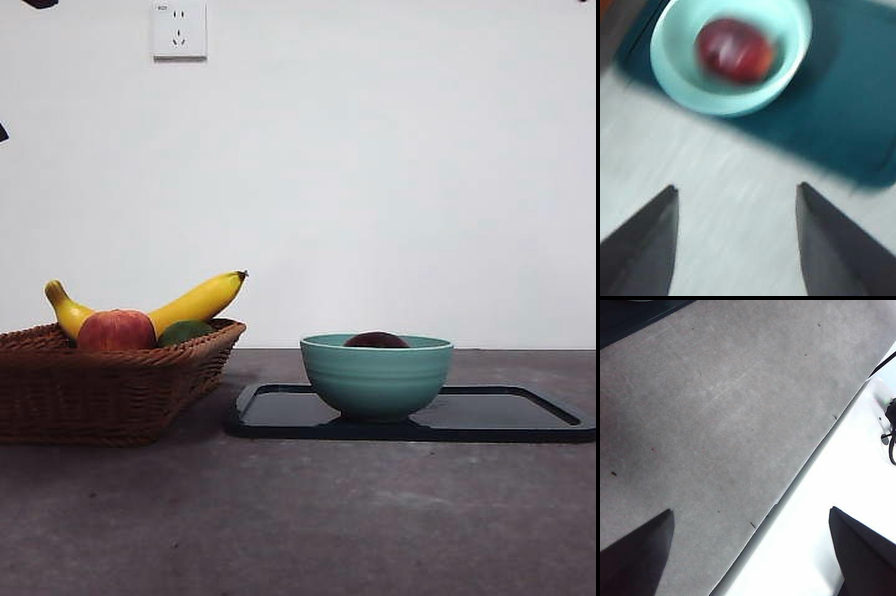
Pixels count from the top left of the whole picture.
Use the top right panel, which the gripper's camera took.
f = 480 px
Prompt: Depth of the small dark purple plum @ (x=734, y=49) from the viewer? No need to be exact.
Response: 37 cm

Prompt: Is the small dark purple plum @ (x=734, y=49)'s width under 8.1 cm? (yes/no)
Response: yes

